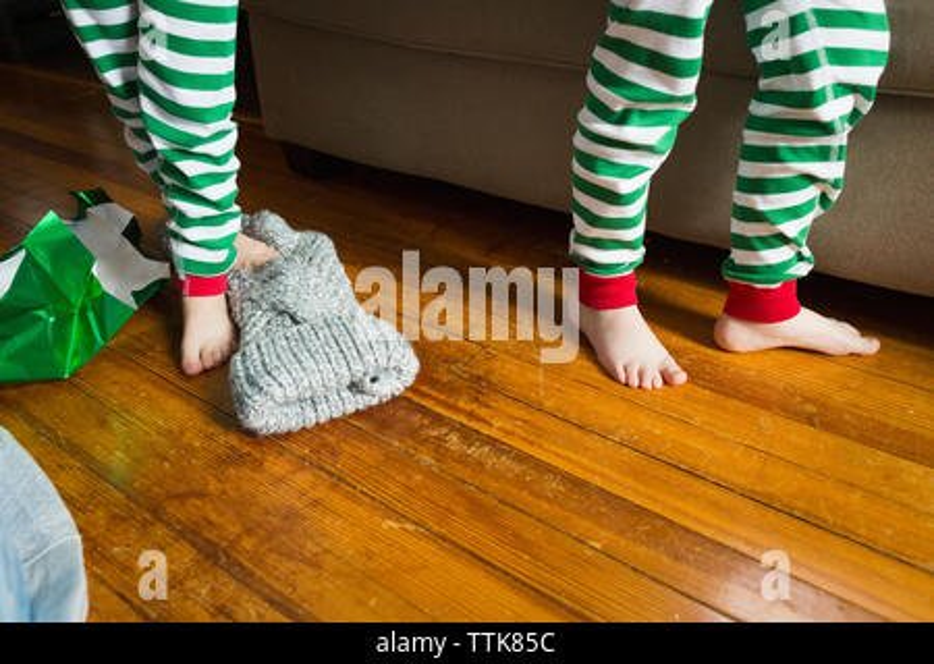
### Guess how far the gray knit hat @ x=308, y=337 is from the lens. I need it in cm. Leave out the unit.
102.9

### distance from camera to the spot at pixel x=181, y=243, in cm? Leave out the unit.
107.5

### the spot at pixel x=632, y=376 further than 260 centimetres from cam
No

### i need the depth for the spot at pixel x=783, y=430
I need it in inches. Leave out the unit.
39.3

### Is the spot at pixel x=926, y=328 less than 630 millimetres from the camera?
No

